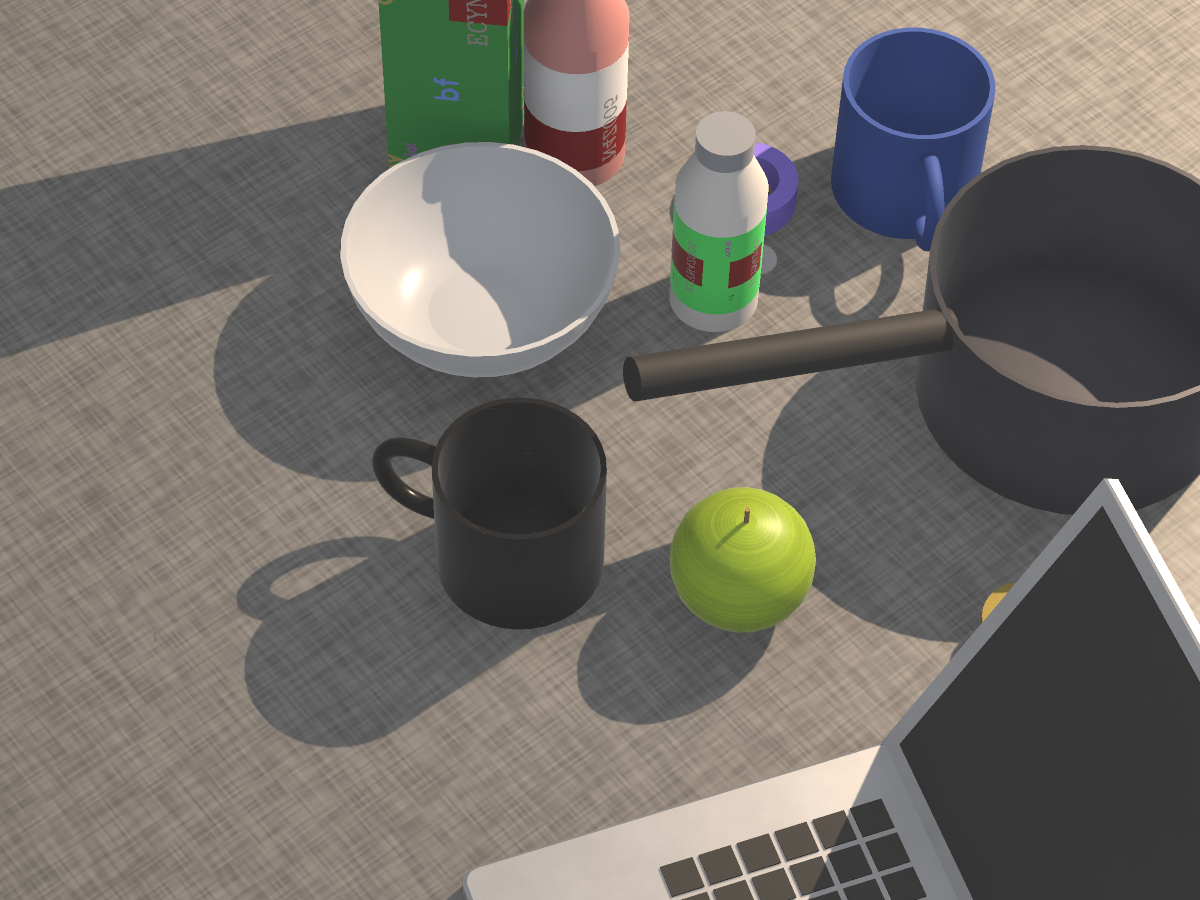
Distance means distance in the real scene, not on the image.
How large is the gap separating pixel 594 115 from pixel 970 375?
265 mm

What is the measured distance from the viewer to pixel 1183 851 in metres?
1.224

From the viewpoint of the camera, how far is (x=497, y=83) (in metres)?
1.534

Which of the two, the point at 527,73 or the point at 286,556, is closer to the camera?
the point at 286,556

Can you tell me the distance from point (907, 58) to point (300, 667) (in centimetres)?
47.8

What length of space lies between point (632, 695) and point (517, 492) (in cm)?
13.1

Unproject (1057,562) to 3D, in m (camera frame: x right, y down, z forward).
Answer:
(0.203, 0.050, 1.294)

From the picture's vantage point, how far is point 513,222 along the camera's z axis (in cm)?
157.5

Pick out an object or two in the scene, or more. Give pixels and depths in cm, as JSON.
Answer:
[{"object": "mug", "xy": [511, 492], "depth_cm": 148.7}, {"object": "bowl", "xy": [480, 257], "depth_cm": 157.7}]

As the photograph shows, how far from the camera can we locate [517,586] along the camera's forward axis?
4.633 ft

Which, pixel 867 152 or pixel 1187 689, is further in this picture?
pixel 867 152

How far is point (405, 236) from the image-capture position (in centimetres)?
156.4

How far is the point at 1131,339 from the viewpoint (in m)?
1.552

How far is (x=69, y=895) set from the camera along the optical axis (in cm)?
135.3

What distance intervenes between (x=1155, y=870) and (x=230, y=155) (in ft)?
2.226

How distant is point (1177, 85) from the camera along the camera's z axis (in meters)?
1.667

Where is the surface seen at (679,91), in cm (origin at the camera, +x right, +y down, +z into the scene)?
(4.5, -20.3, 165.8)

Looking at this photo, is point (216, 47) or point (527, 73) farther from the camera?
point (216, 47)
